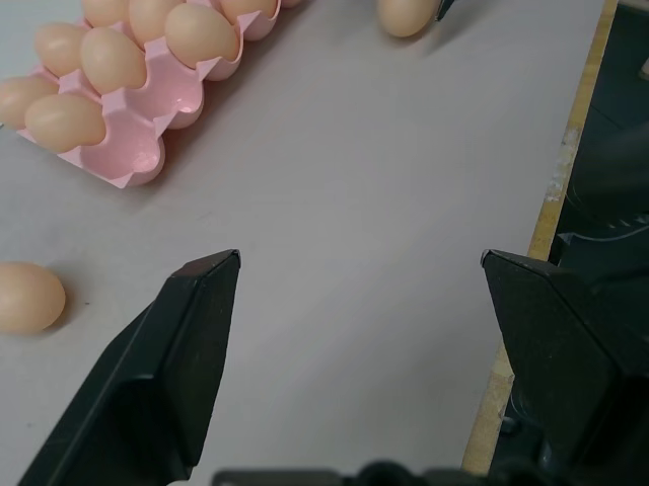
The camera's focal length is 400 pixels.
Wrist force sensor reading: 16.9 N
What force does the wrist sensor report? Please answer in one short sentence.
The wrist force sensor reports 16.9 N.

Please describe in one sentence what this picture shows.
The picture shows a pale tabletop viewed from above two open dark gripper jaws, with a pink tray of light brown eggs at the upper left and further eggs resting on the surface.

The egg carton at column 152, row 137 is how far from the camera in inches? Just the number.
9.7

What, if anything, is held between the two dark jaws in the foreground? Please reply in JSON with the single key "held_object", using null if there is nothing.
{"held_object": null}

From where this photo was taken, how far away is the surface at column 171, row 28 in inches? Just the number.
9.6

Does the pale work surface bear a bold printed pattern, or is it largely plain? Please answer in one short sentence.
The pale work surface is largely plain, without any bold printed pattern.

